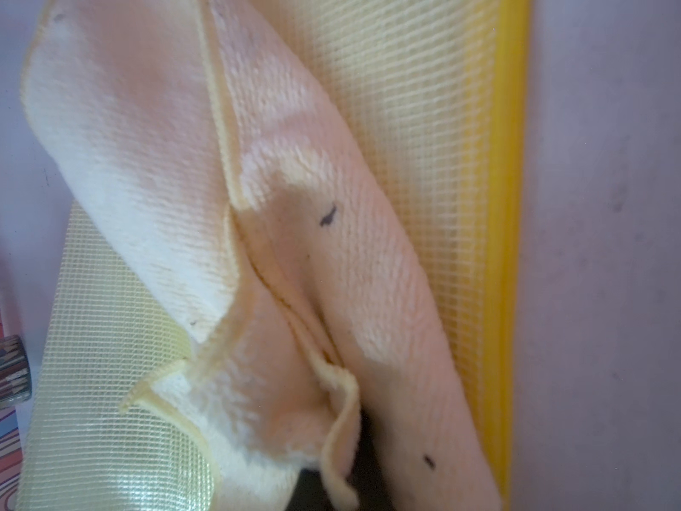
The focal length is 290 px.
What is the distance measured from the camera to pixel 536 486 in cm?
7.5

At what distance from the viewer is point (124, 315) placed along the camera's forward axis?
0.15 meters

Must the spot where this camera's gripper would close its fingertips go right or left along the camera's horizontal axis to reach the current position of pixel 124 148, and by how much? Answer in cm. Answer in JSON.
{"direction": "left", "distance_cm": 6.4}

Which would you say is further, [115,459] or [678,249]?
[115,459]

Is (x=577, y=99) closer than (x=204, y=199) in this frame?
Yes

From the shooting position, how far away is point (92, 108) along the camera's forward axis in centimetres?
8.3

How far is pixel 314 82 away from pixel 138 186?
0.06m

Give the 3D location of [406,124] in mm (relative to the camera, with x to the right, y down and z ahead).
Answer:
(17, -32, 75)

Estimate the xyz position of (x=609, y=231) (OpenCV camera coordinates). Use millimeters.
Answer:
(58, -5, 60)

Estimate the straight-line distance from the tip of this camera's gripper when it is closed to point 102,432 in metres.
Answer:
0.13

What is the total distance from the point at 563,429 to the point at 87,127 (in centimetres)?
14.8

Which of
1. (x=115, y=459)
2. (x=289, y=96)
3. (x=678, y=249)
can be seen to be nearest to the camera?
(x=678, y=249)

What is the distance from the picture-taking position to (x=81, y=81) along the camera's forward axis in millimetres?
83

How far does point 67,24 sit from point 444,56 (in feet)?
0.35

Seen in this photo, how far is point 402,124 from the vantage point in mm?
75

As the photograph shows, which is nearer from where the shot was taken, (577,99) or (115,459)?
(577,99)

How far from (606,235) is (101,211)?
0.13 metres

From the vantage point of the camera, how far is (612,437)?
0.211 feet

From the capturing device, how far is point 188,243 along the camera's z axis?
83 mm

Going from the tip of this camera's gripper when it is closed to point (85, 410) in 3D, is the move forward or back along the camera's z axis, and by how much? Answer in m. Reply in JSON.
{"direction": "forward", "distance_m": 0.048}

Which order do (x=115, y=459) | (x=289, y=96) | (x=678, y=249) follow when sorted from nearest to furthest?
(x=678, y=249), (x=289, y=96), (x=115, y=459)

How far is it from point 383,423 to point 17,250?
1.556 feet

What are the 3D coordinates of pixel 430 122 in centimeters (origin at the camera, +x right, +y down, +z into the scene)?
(2.3, -3.2, 7.2)

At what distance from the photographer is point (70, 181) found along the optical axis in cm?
8.9

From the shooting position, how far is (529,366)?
0.07 metres

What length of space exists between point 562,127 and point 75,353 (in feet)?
0.70

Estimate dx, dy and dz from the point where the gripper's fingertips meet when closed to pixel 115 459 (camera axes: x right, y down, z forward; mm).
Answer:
(-110, 39, 44)
